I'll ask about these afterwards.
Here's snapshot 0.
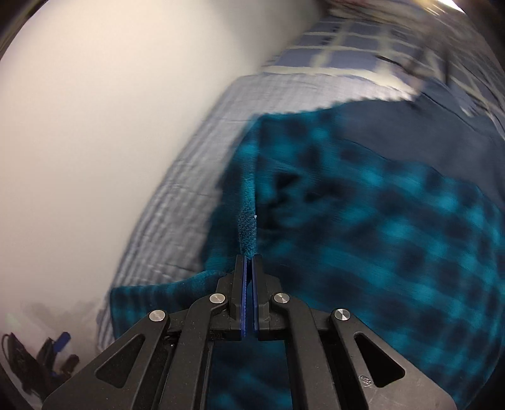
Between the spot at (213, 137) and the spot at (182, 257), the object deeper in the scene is the spot at (213, 137).
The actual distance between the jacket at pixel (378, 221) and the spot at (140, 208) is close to 36 cm.
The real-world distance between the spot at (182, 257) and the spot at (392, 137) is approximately 29 cm.
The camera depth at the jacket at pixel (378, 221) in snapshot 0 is 15 cm.
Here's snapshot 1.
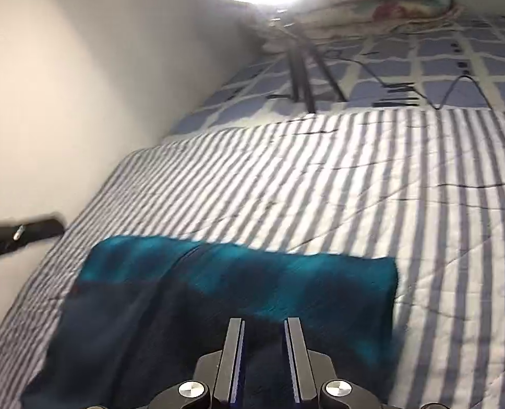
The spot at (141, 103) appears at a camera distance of 75 cm.
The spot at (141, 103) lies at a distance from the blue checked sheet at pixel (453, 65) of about 71 cm.
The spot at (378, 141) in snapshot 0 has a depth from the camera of 18 cm.
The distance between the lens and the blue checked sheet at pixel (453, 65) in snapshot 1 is 52 cm.
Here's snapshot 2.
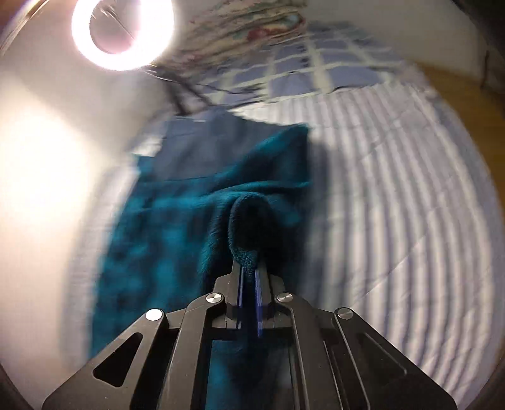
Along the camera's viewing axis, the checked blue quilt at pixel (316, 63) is 38 cm out.
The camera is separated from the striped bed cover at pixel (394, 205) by 17 cm.
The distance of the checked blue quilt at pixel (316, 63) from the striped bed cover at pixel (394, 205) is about 43 cm.
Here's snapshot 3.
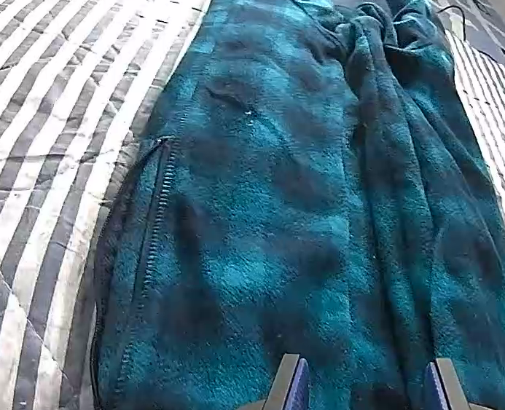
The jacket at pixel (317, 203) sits 25 cm from the camera.
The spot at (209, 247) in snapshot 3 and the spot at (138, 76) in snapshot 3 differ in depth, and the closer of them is the spot at (209, 247) in snapshot 3.
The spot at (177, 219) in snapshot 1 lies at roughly 43 cm from the camera.
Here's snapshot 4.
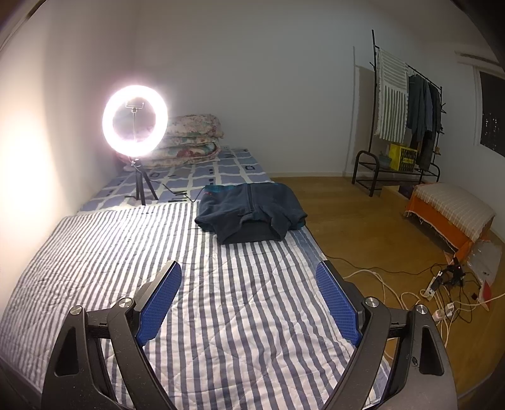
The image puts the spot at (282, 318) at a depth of 29 cm.
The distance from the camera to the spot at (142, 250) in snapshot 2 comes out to 25 cm.
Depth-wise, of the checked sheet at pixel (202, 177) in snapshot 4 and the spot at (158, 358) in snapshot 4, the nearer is the spot at (158, 358) in snapshot 4.
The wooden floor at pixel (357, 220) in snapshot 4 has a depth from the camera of 112 cm.
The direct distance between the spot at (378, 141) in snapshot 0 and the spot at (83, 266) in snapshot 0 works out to 50 cm.
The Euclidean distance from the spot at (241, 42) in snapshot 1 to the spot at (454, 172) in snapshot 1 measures 92 cm.
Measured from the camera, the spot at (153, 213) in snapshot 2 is 27 cm away.
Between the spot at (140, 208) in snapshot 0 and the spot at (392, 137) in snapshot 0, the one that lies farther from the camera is the spot at (140, 208) in snapshot 0.
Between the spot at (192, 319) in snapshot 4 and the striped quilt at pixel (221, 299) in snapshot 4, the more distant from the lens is the striped quilt at pixel (221, 299) in snapshot 4.
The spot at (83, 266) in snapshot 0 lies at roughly 26 cm from the camera.
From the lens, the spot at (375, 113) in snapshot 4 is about 135 cm away.
